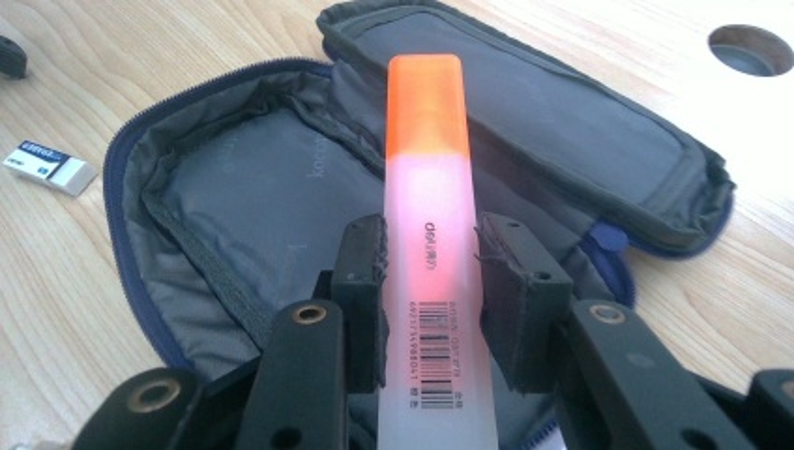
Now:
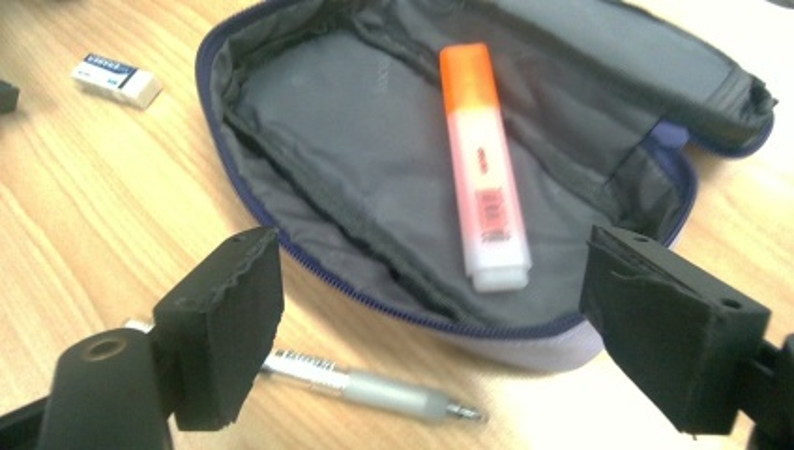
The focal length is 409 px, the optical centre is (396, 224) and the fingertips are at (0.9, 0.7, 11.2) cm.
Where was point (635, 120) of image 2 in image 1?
[574, 219]
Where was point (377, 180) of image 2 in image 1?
[299, 278]
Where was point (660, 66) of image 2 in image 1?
[600, 157]
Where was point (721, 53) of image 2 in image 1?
[676, 133]
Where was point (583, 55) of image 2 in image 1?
[514, 149]
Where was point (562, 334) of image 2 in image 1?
out of view
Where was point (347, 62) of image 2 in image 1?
[283, 145]
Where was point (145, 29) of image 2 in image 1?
[90, 109]
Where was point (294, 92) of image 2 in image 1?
[224, 179]
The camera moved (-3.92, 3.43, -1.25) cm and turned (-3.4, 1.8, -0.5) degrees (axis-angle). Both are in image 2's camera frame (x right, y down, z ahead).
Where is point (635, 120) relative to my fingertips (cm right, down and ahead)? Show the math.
Same point in image 1: (574, 219)
Lens distortion: small
With the camera's turn undone = (574, 219) rotated by (3.4, -1.8, 0.5) degrees = (559, 196)
Disparity in x = 559 − 635 = -76 px
Pixels from centre = 559 − 396 = 163 px
Depth = (focal length × move right − pixels from centre × move ahead) ÷ disparity = (409 × (-3.92) − 163 × (-1.25)) ÷ (-76) = (-1603.28 − (-203.75)) ÷ (-76) = -1399.53 ÷ (-76) = 18.4 cm
Right of the camera = (x − centre x) × depth ÷ focal length = (635 − 396) × 18.4 ÷ 409 = 10.8 cm
Down from the camera = (y − centre y) × depth ÷ focal length = (120 − 224) × 18.4 ÷ 409 = -4.7 cm
From the fingertips = (right, down, depth) − fingertips = (10.8, -4.7, 18.4) − (0.9, 0.7, 11.2) = (9.9, -5.4, 7.2) cm
Is that point where the fingertips would close? no
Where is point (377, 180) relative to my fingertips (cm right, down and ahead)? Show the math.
Same point in image 1: (299, 278)
Lens distortion: small
With the camera's turn undone = (299, 278) rotated by (3.4, -1.8, 0.5) degrees = (286, 253)
Disparity in x = 286 − 377 = -91 px
Pixels from centre = 286 − 396 = -110 px
Depth = (focal length × move right − pixels from centre × move ahead) ÷ disparity = (409 × (-3.92) − (-110) × (-1.25)) ÷ (-91) = (-1603.28 − 137.5) ÷ (-91) = -1740.78 ÷ (-91) = 19.1 cm
Right of the camera = (x − centre x) × depth ÷ focal length = (377 − 396) × 19.1 ÷ 409 = -0.9 cm
Down from the camera = (y − centre y) × depth ÷ focal length = (180 − 224) × 19.1 ÷ 409 = -2.1 cm
From the fingertips = (right, down, depth) − fingertips = (-0.9, -2.1, 19.1) − (0.9, 0.7, 11.2) = (-1.8, -2.8, 7.9) cm
Is that point where the fingertips would close? no
